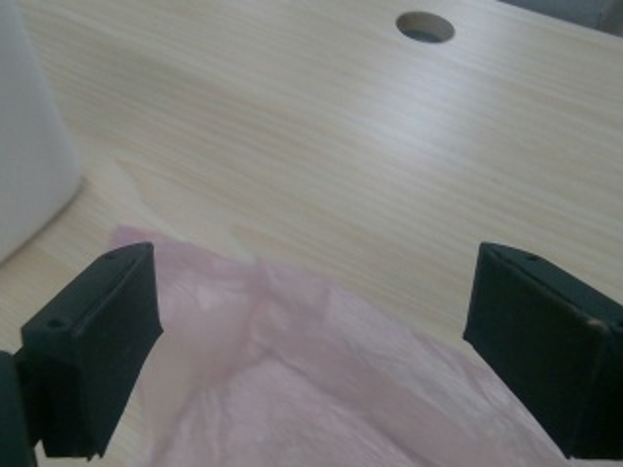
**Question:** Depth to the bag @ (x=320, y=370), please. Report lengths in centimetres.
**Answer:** 19.5 cm.

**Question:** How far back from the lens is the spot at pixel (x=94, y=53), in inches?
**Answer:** 12.0 in.

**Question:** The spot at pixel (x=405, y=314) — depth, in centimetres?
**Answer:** 21.7 cm.

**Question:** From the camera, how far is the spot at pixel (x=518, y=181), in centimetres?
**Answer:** 27.8 cm.

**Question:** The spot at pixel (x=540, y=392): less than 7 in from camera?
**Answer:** Yes.

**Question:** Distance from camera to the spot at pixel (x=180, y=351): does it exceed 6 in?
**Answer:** Yes.

